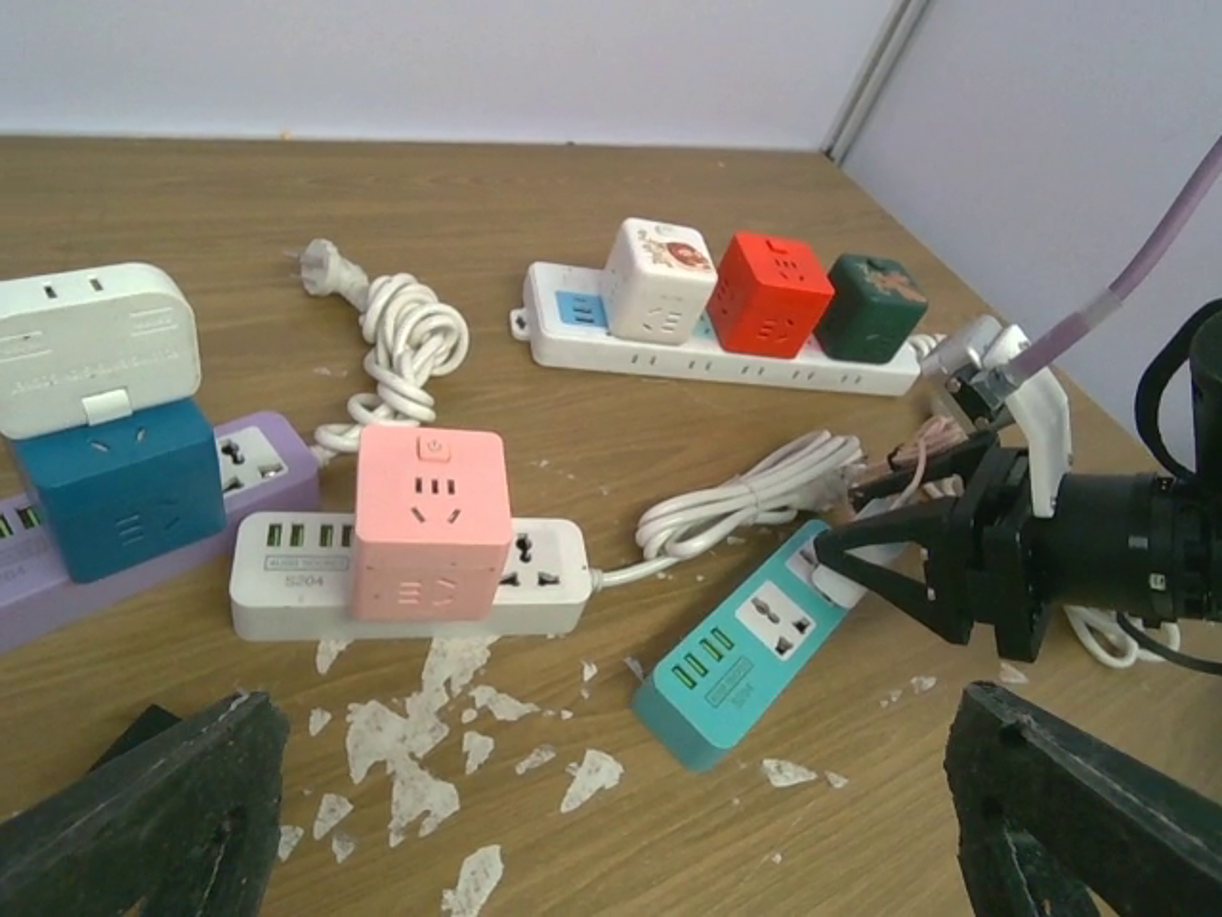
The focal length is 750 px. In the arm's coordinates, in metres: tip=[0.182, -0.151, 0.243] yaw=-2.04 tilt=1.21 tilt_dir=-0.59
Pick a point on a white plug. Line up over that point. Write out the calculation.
White plug: pixel (100, 344)
Where the gripper would land: below the image
Offset right in the image ≈ -0.143 m
Offset up in the image ≈ 0.158 m
Image right, in the arm's axes = (cos(yaw), sin(yaw)) = (cos(-2.04), sin(-2.04)) = (-0.452, -0.892)
Image up, in the arm's axes = (-sin(yaw), cos(yaw)) = (0.892, -0.452)
Move = offset right × image right + offset up × image up = -0.143 × (-0.452, -0.892) + 0.158 × (0.892, -0.452) = (0.206, 0.056) m
Goal = tip + move = (0.182, -0.151) + (0.206, 0.056) = (0.388, -0.095) m
Length of the move = √(0.206² + 0.056²) = 0.213 m
Lined up before moving (within 0.02 m)? 0.213 ≥ 0.02, so no
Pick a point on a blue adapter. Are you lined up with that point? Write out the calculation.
Blue adapter: pixel (125, 491)
Where the gripper would land: below the image
Offset right in the image ≈ -0.135 m
Offset up in the image ≈ 0.138 m
Image right, in the arm's axes = (cos(yaw), sin(yaw)) = (cos(-2.04), sin(-2.04)) = (-0.452, -0.892)
Image up, in the arm's axes = (-sin(yaw), cos(yaw)) = (0.892, -0.452)
Move = offset right × image right + offset up × image up = -0.135 × (-0.452, -0.892) + 0.138 × (0.892, -0.452) = (0.184, 0.058) m
Goal = tip + move = (0.182, -0.151) + (0.184, 0.058) = (0.366, -0.093) m
Length of the move = √(0.184² + 0.058²) = 0.193 m
Lined up (within 0.02 m)? 0.193 ≥ 0.02, so no
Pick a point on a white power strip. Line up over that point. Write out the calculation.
White power strip: pixel (562, 319)
Where the gripper would land: below the image
Offset right in the image ≈ 0.032 m
Offset up in the image ≈ 0.359 m
Image right, in the arm's axes = (cos(yaw), sin(yaw)) = (cos(-2.04), sin(-2.04)) = (-0.452, -0.892)
Image up, in the arm's axes = (-sin(yaw), cos(yaw)) = (0.892, -0.452)
Move = offset right × image right + offset up × image up = 0.032 × (-0.452, -0.892) + 0.359 × (0.892, -0.452) = (0.306, -0.191) m
Goal = tip + move = (0.182, -0.151) + (0.306, -0.191) = (0.488, -0.342) m
Length of the move = √(0.306² + (-0.191)²) = 0.361 m
Lined up before moving (within 0.02 m)? 0.361 ≥ 0.02, so no
